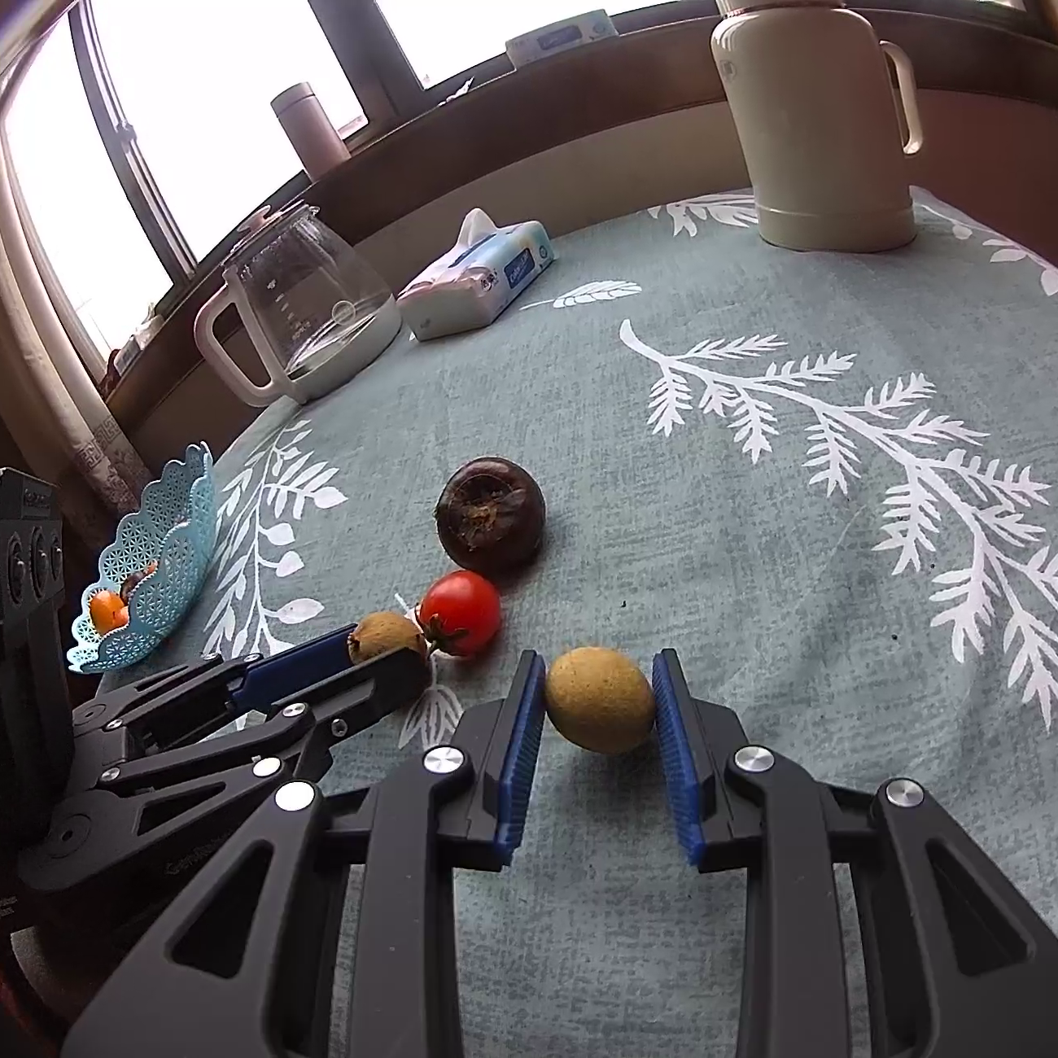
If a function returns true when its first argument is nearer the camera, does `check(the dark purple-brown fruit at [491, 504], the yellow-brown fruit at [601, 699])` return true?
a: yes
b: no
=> b: no
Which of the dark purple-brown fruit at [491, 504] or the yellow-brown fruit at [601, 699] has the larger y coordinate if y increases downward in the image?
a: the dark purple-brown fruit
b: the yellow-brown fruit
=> b: the yellow-brown fruit
